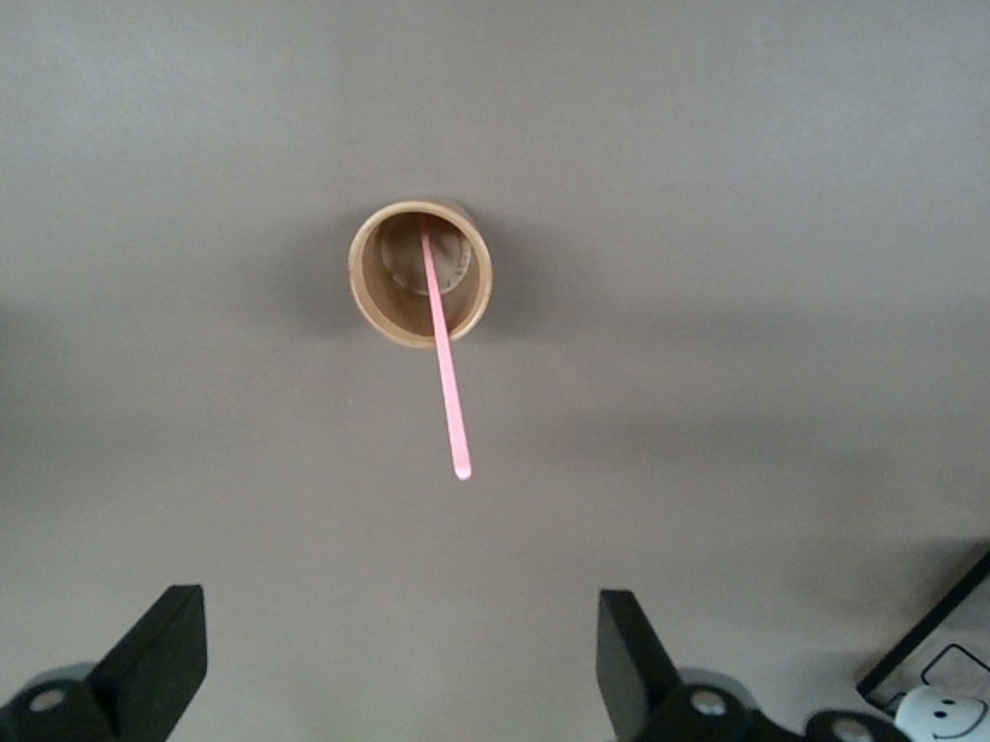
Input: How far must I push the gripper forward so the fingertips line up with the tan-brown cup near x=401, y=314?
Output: 27.0 centimetres or so.
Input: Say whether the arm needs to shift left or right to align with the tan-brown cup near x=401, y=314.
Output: For the tan-brown cup near x=401, y=314, it's left.
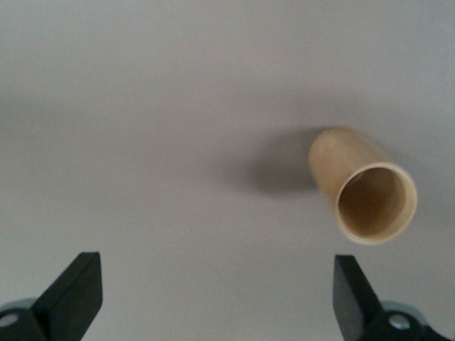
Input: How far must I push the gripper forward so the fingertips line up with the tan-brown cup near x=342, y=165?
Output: 22.1 centimetres or so.
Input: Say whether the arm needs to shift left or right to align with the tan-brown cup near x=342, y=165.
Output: For the tan-brown cup near x=342, y=165, it's right.
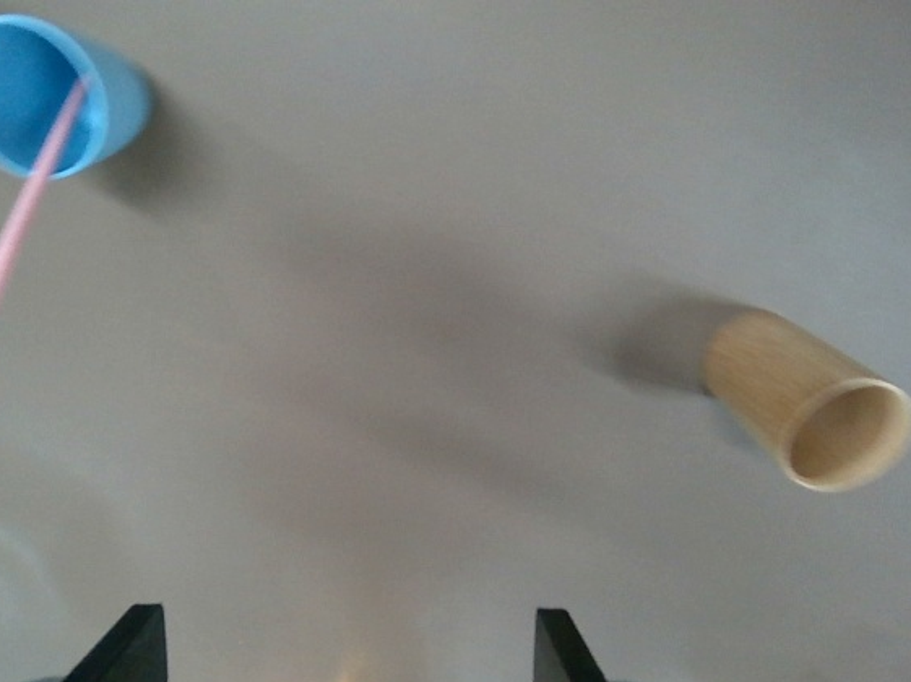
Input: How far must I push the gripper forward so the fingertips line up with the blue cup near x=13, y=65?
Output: 23.3 centimetres or so.
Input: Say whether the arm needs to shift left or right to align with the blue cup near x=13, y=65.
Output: For the blue cup near x=13, y=65, it's left.
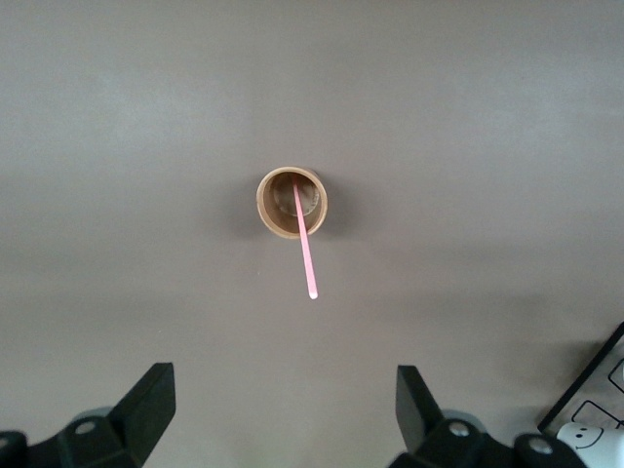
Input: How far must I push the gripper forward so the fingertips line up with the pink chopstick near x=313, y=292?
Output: 21.5 centimetres or so.
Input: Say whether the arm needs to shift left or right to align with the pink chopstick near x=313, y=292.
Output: For the pink chopstick near x=313, y=292, it's right.
